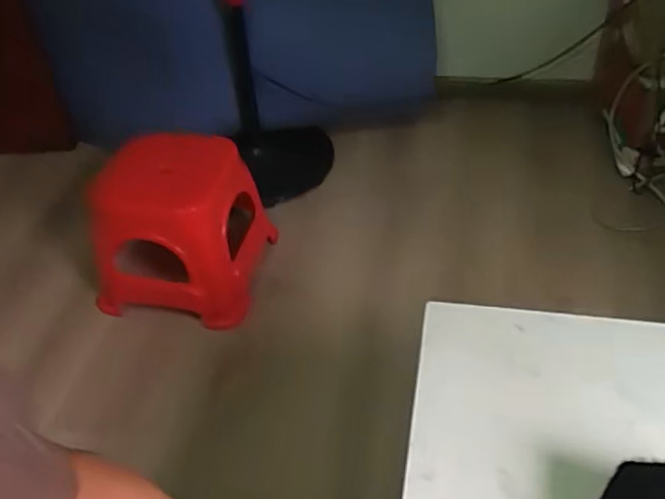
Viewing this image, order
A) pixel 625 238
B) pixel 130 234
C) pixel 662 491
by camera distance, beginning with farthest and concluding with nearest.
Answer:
pixel 625 238, pixel 130 234, pixel 662 491

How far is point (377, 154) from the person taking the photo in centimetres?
152.2

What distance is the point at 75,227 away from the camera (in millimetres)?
1513

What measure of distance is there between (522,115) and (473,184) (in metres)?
0.265

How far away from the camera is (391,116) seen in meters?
1.517

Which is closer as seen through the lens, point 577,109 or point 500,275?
point 500,275

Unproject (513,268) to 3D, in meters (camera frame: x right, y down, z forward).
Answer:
(0.394, 0.041, 1.383)

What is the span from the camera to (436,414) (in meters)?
0.577

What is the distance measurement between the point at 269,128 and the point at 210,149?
0.333 m

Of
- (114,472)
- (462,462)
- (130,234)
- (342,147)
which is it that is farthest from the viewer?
(342,147)

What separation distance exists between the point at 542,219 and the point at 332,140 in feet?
1.709

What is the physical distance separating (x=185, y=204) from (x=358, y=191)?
1.658ft

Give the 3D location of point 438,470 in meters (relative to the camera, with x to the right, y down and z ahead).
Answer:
(0.090, 0.186, 0.537)

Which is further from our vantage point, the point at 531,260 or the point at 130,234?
the point at 531,260

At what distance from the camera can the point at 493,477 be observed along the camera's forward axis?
52.6 centimetres

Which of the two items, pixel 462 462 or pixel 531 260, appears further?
pixel 531 260

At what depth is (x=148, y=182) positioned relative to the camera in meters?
1.122

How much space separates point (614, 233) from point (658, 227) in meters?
0.086

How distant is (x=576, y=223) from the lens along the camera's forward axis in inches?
55.52

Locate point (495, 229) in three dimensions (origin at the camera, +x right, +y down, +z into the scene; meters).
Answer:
(0.367, -0.044, 1.427)

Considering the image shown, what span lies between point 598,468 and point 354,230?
94.8 cm

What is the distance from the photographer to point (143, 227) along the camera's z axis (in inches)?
43.40

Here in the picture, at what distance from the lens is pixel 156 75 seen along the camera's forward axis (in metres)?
1.547
